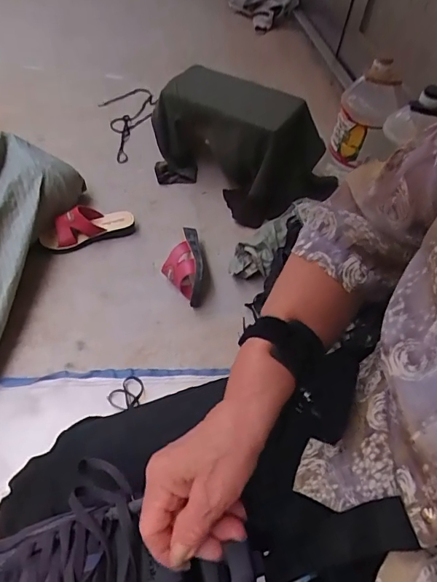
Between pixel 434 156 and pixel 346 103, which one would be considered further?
pixel 346 103

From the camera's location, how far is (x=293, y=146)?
1.208 meters

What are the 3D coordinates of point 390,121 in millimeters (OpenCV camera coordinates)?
(430, -423, 1131)

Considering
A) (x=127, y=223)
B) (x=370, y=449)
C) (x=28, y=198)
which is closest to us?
(x=370, y=449)

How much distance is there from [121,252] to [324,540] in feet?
3.004

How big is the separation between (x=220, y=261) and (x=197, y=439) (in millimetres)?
842

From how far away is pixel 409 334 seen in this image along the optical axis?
0.280 m

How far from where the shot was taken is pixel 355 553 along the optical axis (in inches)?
12.07

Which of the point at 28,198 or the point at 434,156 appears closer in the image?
the point at 434,156

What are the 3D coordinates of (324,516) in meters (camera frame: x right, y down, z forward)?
(0.082, 0.175, 0.352)

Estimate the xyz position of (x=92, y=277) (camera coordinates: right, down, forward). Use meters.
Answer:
(-0.304, -0.032, 1.089)

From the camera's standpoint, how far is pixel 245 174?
4.308ft

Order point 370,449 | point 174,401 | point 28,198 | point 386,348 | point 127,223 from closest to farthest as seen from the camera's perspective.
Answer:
point 386,348 → point 370,449 → point 174,401 → point 28,198 → point 127,223

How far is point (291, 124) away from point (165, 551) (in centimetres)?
107.7

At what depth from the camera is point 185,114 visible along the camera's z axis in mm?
1280

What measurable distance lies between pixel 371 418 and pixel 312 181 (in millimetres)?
1077

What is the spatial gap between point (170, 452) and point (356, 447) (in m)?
0.141

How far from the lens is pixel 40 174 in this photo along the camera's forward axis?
116.2cm

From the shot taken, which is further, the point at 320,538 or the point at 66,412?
the point at 66,412

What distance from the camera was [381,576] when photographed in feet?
0.941

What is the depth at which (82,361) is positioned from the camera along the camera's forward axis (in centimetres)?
93.3

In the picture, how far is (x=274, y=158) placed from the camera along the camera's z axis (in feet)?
3.846

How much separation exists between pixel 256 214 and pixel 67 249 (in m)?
0.496
